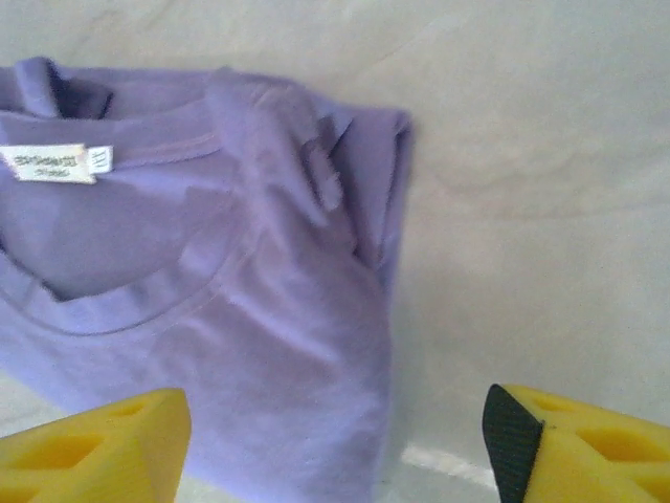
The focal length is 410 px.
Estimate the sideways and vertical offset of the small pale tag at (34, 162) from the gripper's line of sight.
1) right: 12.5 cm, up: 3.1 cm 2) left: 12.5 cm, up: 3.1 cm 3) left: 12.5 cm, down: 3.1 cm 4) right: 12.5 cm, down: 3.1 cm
2)
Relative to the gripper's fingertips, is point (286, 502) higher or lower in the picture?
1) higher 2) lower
2)
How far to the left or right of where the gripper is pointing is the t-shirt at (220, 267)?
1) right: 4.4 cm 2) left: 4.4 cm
2)
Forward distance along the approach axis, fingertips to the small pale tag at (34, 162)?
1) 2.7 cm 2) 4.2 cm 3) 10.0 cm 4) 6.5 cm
3)
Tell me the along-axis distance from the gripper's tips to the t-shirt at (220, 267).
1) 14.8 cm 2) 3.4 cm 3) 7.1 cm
3)
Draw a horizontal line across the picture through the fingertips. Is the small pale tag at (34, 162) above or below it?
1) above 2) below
1)
